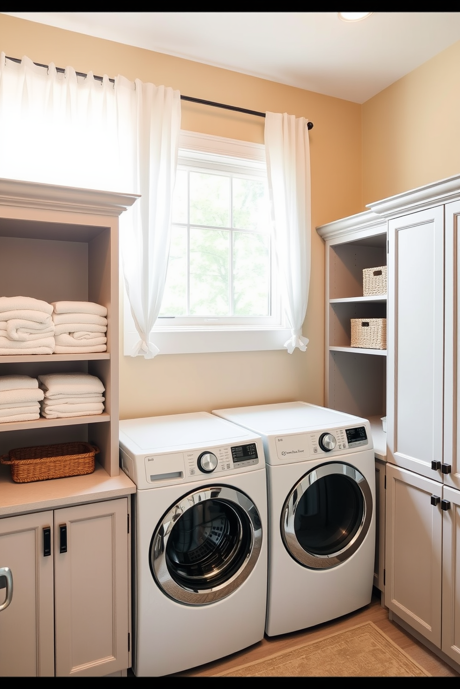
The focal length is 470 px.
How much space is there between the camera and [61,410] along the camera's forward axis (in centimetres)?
180

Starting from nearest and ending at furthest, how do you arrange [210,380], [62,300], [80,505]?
[80,505] < [62,300] < [210,380]

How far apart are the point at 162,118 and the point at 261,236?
0.84 meters

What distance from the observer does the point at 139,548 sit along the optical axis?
1723 millimetres

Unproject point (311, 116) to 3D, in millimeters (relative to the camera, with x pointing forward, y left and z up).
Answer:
(2814, -493, 1374)

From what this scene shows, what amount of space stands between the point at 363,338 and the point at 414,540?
1.03 metres

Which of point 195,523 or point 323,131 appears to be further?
point 323,131

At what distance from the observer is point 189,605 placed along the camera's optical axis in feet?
5.93

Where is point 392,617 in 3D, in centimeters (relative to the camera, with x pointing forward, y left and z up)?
(218, -76, -127)

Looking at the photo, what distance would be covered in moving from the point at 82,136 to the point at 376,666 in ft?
8.53

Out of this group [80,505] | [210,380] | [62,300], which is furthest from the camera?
[210,380]

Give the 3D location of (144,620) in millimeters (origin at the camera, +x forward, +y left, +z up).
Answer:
(1734, 318, -1028)

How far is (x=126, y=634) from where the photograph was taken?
1746 mm

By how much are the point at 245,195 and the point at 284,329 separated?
81 cm

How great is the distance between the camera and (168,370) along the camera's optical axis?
8.02ft

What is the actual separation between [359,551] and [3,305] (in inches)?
73.3

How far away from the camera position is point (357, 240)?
2.59m

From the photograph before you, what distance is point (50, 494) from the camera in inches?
65.0

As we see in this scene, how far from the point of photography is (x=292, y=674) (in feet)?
6.08

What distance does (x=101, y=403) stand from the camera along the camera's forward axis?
1.89 metres

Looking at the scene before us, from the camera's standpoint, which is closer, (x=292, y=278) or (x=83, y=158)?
(x=83, y=158)

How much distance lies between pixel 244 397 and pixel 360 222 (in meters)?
1.14

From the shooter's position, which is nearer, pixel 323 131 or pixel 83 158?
pixel 83 158
